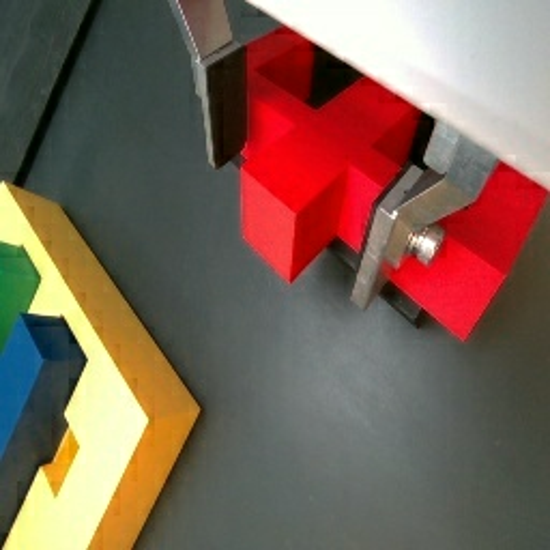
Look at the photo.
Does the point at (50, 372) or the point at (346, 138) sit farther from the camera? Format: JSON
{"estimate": "point at (50, 372)"}

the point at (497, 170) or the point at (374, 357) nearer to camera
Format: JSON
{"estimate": "point at (497, 170)"}

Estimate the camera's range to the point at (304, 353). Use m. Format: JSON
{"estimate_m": 0.213}

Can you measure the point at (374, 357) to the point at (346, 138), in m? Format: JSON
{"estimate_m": 0.097}

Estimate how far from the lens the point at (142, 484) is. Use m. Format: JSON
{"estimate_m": 0.216}

